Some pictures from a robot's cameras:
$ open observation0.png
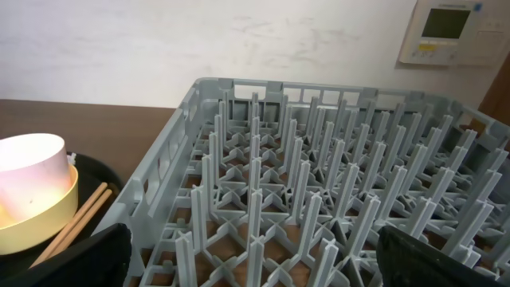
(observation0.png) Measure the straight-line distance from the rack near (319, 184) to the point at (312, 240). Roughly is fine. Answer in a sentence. The straight-line distance between the rack near (319, 184) and the point at (312, 240) is 110 millimetres.
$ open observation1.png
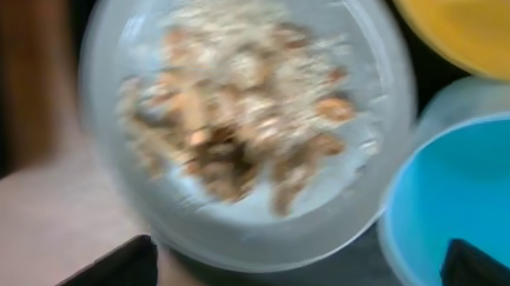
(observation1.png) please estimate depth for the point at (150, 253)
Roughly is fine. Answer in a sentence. By my estimate, the point at (150, 253) is 97 millimetres from the camera.
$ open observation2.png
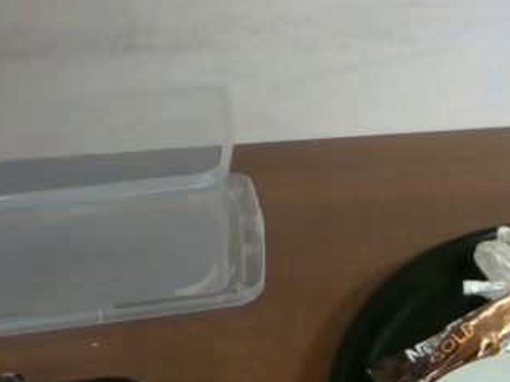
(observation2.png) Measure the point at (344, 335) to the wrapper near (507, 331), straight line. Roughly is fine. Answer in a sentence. A string stretched from the point at (344, 335) to the wrapper near (507, 331) would measure 95 millimetres.
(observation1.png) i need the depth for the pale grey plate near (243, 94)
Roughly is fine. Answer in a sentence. The photo places the pale grey plate near (243, 94) at a depth of 203 millimetres.
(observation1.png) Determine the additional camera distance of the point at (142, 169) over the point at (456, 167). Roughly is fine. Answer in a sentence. Seen from the camera, the point at (142, 169) lies further off than the point at (456, 167) by about 70 millimetres.
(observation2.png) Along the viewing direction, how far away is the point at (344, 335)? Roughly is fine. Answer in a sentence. The point at (344, 335) appears at a camera distance of 316 millimetres.
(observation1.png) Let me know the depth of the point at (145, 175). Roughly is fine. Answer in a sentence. The photo places the point at (145, 175) at a depth of 254 millimetres.
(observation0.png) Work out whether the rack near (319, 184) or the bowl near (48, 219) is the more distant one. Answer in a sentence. Depth comparison of the rack near (319, 184) and the bowl near (48, 219): the farther is the rack.
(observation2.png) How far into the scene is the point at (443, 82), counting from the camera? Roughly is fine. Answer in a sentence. The depth at the point at (443, 82) is 602 millimetres.
